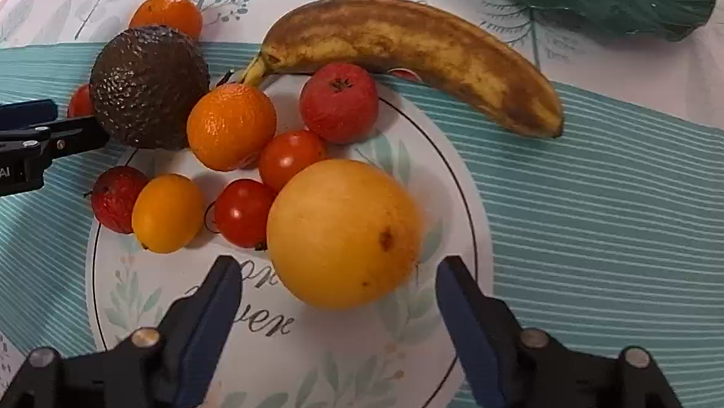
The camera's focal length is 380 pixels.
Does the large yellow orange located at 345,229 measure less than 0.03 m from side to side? no
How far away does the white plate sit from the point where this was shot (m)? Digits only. 0.135
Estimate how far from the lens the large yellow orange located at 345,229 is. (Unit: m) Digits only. 0.112
